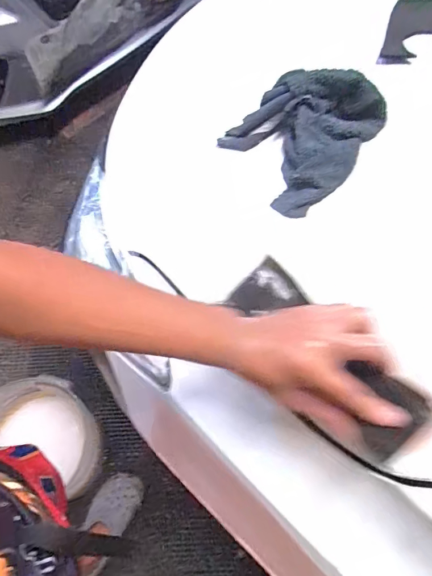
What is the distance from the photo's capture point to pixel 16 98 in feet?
5.43

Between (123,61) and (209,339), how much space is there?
1.87 meters

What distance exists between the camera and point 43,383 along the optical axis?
1080mm

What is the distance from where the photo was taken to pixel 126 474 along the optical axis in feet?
3.87

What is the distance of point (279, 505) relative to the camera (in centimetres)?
47.6

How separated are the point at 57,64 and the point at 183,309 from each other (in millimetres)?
1609

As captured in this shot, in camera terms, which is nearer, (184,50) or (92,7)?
(184,50)

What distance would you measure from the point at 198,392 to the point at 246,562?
896 mm

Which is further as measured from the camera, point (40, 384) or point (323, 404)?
point (40, 384)

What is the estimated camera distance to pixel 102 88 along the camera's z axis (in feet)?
6.23

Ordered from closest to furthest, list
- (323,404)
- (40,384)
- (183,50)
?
(323,404), (183,50), (40,384)

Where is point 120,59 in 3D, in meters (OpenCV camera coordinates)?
(-0.430, -1.025, 1.831)

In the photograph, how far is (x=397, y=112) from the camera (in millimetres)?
670

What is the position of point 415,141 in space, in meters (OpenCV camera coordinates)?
(0.336, -0.246, 0.686)

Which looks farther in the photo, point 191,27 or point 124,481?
point 124,481

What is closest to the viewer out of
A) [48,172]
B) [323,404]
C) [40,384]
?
[323,404]

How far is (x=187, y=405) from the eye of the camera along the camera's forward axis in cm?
52.8

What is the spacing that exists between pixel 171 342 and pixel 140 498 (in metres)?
0.98

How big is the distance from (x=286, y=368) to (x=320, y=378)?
2.9 centimetres

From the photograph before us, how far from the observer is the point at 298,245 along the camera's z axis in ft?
3.42

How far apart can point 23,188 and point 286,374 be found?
5.705 ft

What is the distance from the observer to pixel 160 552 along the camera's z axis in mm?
1136

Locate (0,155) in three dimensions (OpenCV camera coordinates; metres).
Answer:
(-0.944, -0.578, 1.784)
